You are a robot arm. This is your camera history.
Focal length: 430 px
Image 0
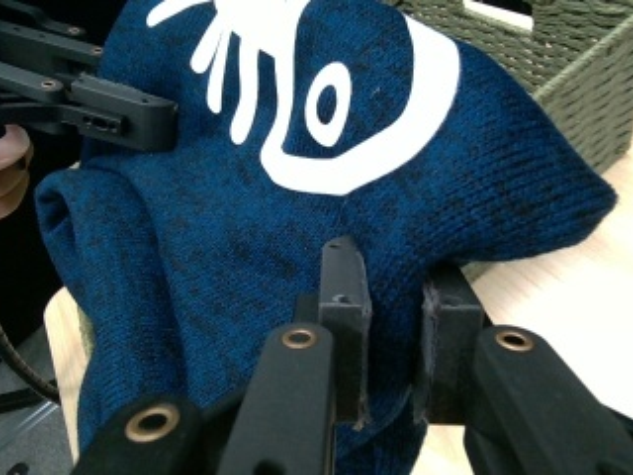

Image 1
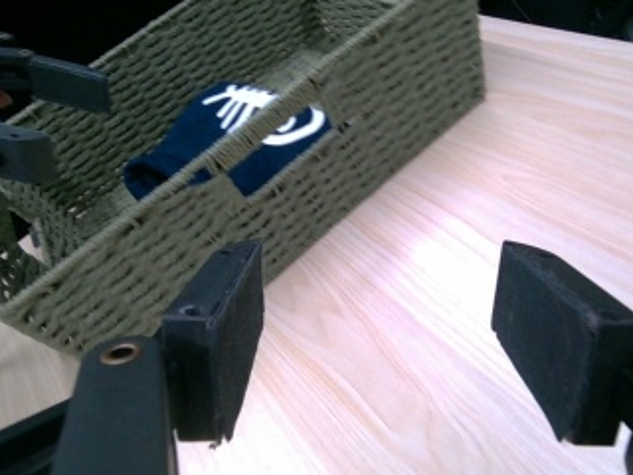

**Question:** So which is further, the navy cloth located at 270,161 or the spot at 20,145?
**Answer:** The navy cloth located at 270,161 is further away.

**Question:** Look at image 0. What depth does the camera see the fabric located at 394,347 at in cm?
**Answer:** It's about 8.3cm away.

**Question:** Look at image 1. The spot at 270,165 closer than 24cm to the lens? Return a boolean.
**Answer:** False

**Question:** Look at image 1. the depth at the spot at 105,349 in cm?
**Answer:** Close to 6.8cm.

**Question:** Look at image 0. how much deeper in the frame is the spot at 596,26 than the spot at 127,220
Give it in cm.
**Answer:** 10.6cm, approximately.

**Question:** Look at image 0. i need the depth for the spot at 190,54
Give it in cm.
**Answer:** The depth is 17.6cm.

